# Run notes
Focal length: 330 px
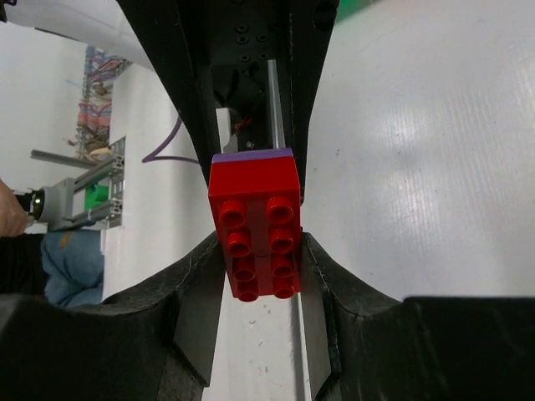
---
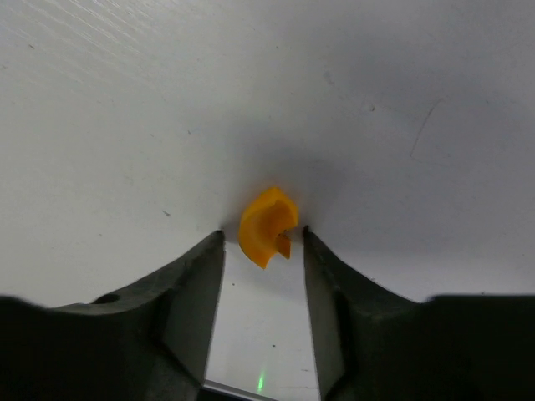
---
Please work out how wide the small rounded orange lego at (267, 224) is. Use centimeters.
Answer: ~2.1 centimeters
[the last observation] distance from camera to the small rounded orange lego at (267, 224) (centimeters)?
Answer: ~13.5 centimeters
